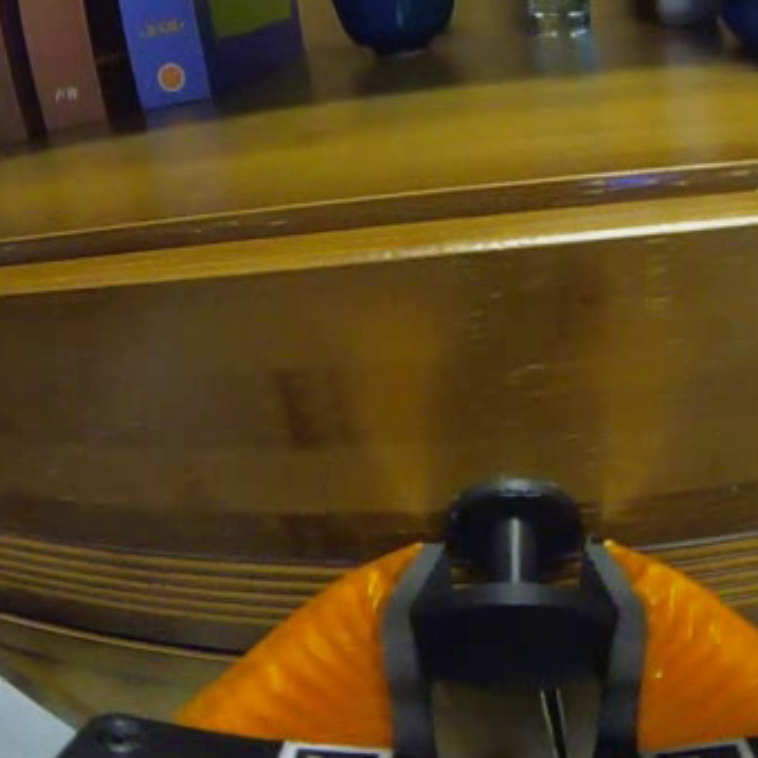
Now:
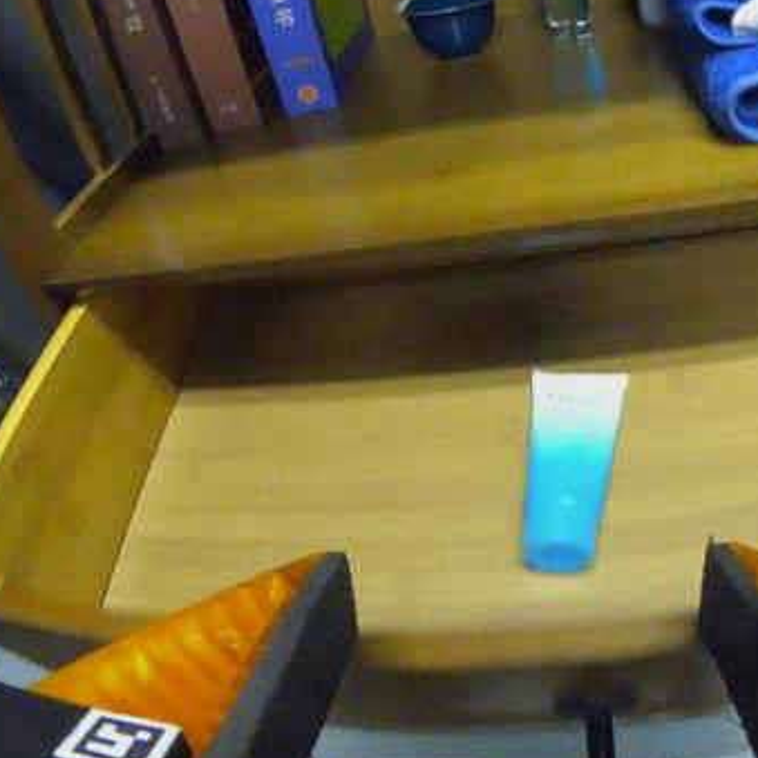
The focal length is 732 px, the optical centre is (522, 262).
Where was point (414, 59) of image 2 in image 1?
[342, 54]
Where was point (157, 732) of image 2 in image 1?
on the gripper
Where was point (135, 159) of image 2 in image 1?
out of view
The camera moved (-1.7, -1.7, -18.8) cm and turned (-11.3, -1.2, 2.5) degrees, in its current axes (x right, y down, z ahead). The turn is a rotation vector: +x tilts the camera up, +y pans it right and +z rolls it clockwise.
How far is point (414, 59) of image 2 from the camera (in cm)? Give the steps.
Match in image 1: (342, 54)
Lens distortion: too large to triangulate
Depth by eye ~ 53.3 cm
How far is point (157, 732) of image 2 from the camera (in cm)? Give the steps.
Match in image 1: it moves with the camera, so can't triangulate
Depth by eye ~ 6.5 cm
